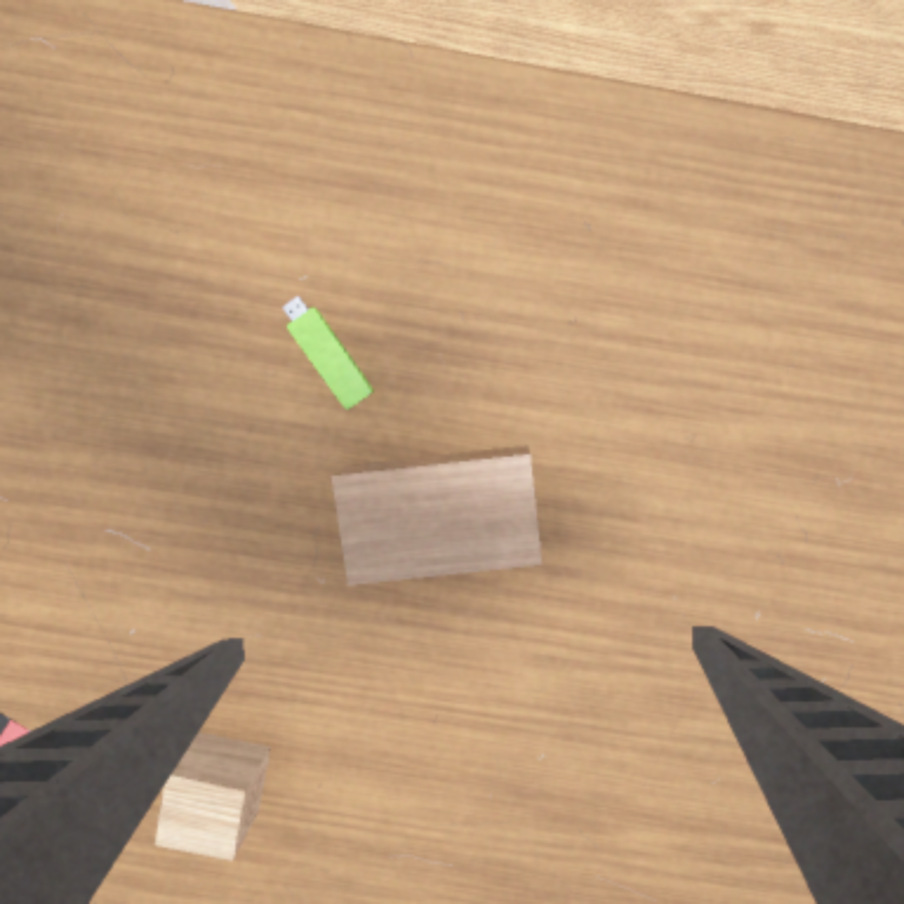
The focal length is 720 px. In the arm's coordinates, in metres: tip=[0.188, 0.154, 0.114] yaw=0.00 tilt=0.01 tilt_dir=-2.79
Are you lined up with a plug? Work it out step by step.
Plug: pixel (328, 354)
Spot straight below the gripper: (485, 510)
Offset right in the image ≈ -0.061 m
Offset up in the image ≈ 0.062 m
Image right, in the arm's axes = (cos(yaw), sin(yaw)) = (cos(0.00), sin(0.00)) = (1.000, 0.000)
Image up, in the arm's axes = (-sin(yaw), cos(yaw)) = (0.000, 1.000)
Move = offset right * image right + offset up * image up = -0.061 * (1.000, 0.000) + 0.062 * (0.000, 1.000) = (-0.061, 0.062) m
Target = tip + move = (0.188, 0.154) + (-0.061, 0.062) = (0.127, 0.216) m
Length of the move = sqrt((-0.061)^2 + 0.062^2) = 0.087 m
Lined up (within 0.02 m)? 0.087 >= 0.02, so no
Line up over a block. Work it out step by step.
Block: pixel (436, 514)
Spot straight below the gripper: (485, 510)
Offset right in the image ≈ -0.019 m
Offset up in the image ≈ -0.001 m
Image right, in the arm's axes = (cos(yaw), sin(yaw)) = (cos(0.00), sin(0.00)) = (1.000, 0.000)
Image up, in the arm's axes = (-sin(yaw), cos(yaw)) = (0.000, 1.000)
Move = offset right * image right + offset up * image up = -0.019 * (1.000, 0.000) + (-0.001) * (0.000, 1.000) = (-0.019, -0.001) m
Target = tip + move = (0.188, 0.154) + (-0.019, -0.001) = (0.169, 0.153) m
Length of the move = sqrt((-0.019)^2 + (-0.001)^2) = 0.019 m
Lined up already (within 0.02 m)? 0.019 < 0.02, so yes
